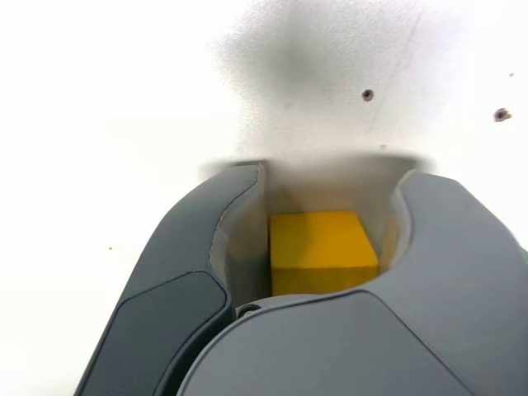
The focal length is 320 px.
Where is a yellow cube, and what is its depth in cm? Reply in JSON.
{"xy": [322, 247], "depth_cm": 12.1}
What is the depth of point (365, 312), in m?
0.060
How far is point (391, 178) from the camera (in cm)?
13.2
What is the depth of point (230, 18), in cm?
10.5
